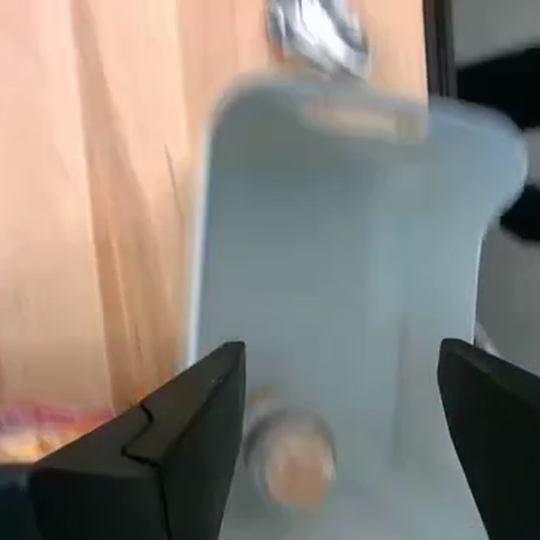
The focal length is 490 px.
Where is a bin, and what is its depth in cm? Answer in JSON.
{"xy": [341, 270], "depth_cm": 26.4}
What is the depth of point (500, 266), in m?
1.332
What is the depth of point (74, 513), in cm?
4.1
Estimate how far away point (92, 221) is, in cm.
22.0
